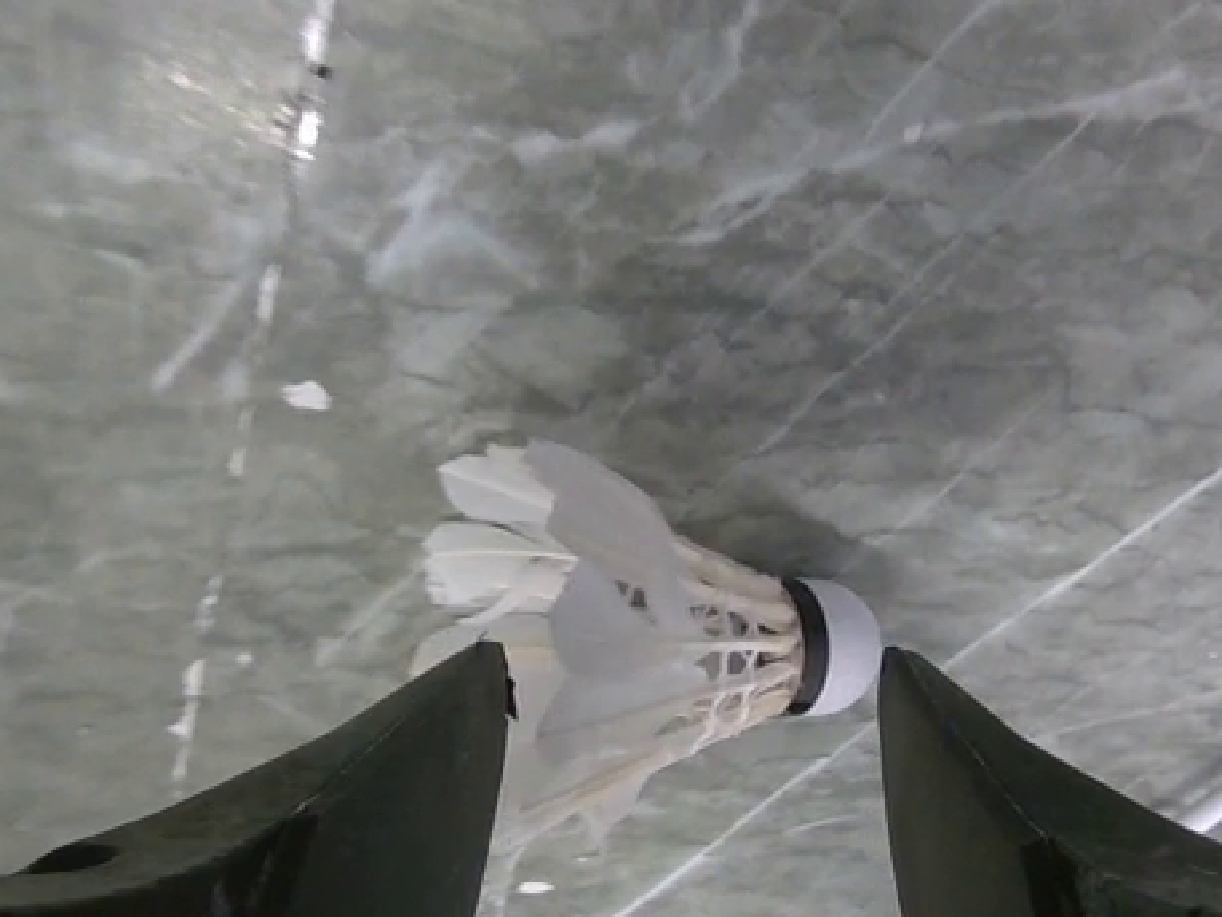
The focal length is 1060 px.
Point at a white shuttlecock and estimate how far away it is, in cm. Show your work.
Pixel: (653, 645)
Edge pixels: (531, 444), (697, 749)
Span in pixels = √((697 - 531)² + (749 - 444)²) = 347 px
Actual span ≈ 5.6 cm
Depth = focal length · actual span / span in pixels = 1060 · 5.6 / 347 = 17.1 cm
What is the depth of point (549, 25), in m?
0.143
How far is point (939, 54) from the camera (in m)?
0.153
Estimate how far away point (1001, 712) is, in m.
0.244
